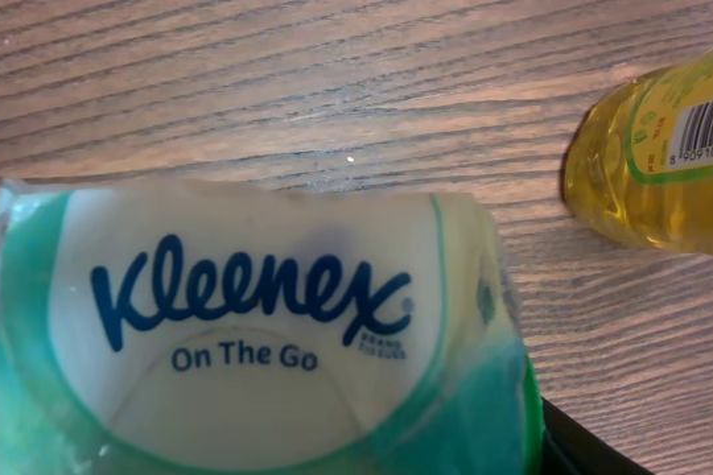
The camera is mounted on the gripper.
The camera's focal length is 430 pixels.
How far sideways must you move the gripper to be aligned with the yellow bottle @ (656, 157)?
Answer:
8.9cm to the right
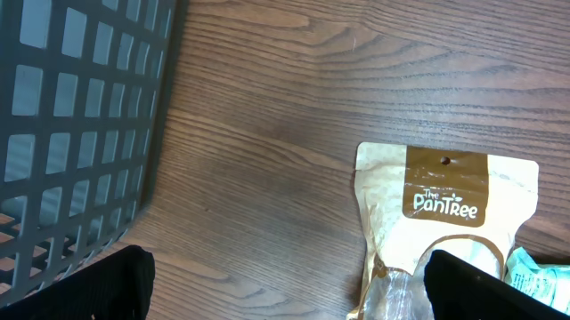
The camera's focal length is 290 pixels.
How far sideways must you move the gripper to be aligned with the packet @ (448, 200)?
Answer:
13.9cm to the right
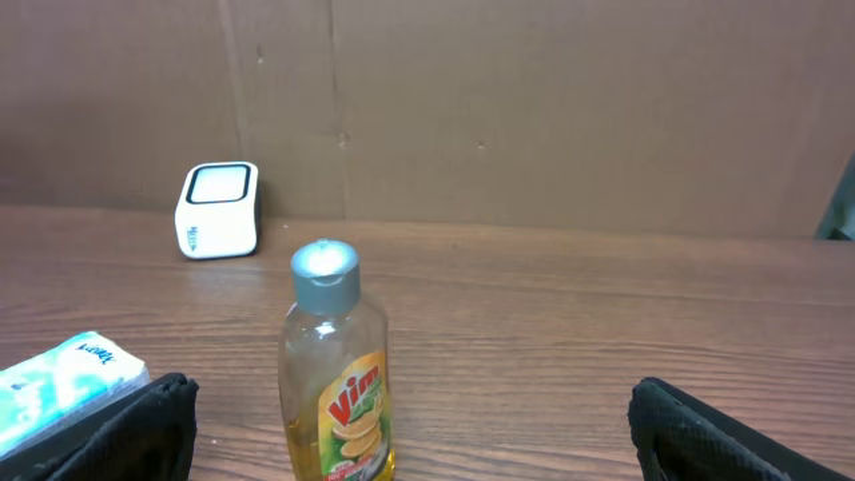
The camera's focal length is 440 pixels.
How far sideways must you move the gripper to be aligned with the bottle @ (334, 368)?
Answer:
4.3cm to the left
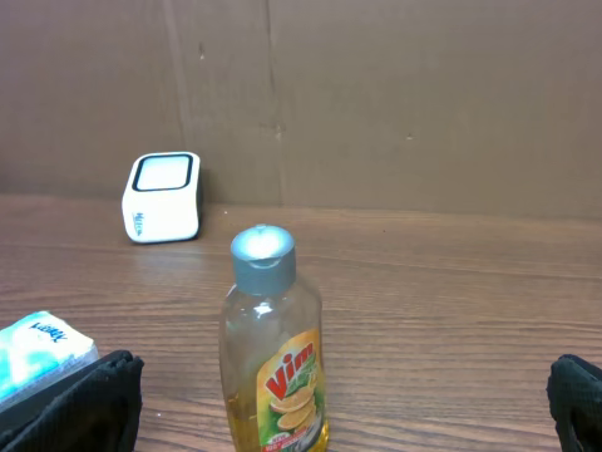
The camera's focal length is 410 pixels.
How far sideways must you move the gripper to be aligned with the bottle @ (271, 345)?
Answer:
4.3cm to the left
